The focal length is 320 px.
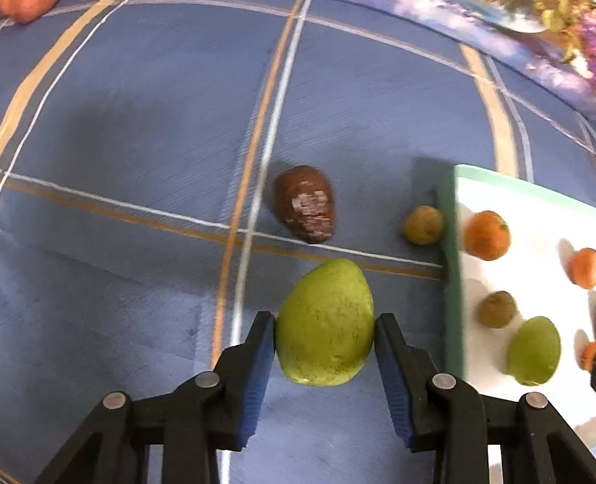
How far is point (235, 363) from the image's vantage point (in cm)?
8.8

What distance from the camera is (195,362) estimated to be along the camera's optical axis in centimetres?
15.4

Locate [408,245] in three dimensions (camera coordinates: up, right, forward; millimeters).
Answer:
(-3, 71, 196)

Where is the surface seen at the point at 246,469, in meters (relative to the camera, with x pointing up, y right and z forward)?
(-0.123, -0.030, 0.138)

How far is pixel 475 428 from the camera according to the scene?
0.185ft

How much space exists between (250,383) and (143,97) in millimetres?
210

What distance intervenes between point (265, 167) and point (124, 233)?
9.6cm

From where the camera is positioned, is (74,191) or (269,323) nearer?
(269,323)

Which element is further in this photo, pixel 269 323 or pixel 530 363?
pixel 530 363

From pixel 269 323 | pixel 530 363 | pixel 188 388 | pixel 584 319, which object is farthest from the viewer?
pixel 584 319

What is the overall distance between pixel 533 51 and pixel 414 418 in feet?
1.492

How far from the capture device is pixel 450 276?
17.8 centimetres

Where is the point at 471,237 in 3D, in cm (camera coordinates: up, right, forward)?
(0.3, 11.5, 19.0)

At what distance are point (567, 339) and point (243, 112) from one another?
1.059 feet

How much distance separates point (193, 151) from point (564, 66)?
48.2cm

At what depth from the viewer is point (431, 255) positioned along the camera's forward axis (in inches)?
7.74

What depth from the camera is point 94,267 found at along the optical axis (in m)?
0.158

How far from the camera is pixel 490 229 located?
0.180m

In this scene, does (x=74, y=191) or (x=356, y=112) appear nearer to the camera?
(x=74, y=191)

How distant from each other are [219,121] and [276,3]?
0.173 m

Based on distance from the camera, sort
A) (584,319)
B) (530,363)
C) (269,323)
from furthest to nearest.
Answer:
(584,319), (530,363), (269,323)

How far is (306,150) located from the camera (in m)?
0.204

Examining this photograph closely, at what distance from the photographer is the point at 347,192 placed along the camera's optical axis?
0.200m
